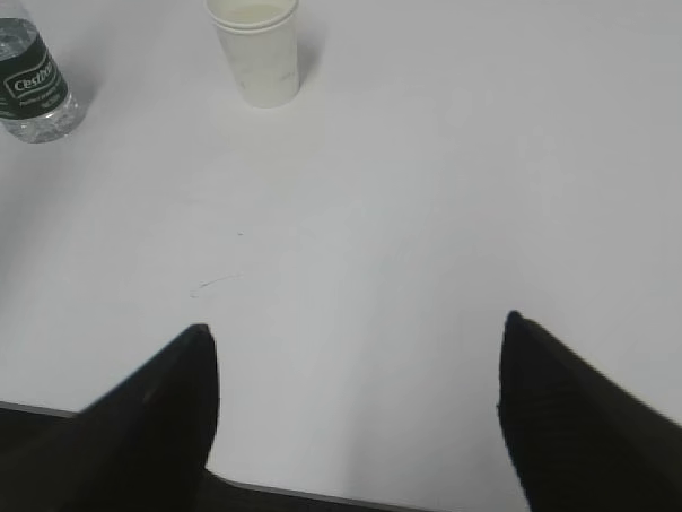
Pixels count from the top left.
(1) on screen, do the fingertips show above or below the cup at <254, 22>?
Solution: In the photo, the fingertips are below the cup at <254, 22>.
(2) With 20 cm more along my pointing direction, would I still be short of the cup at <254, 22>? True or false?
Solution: true
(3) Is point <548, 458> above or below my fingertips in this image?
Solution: Point <548, 458> appears below the fingertips in the image.
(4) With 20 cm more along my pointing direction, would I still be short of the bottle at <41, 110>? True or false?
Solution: true
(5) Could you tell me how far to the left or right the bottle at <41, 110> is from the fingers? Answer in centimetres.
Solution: My estimate is 23.7 cm to the left.
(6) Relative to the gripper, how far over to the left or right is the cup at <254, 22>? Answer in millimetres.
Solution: Maybe 75 mm to the left.
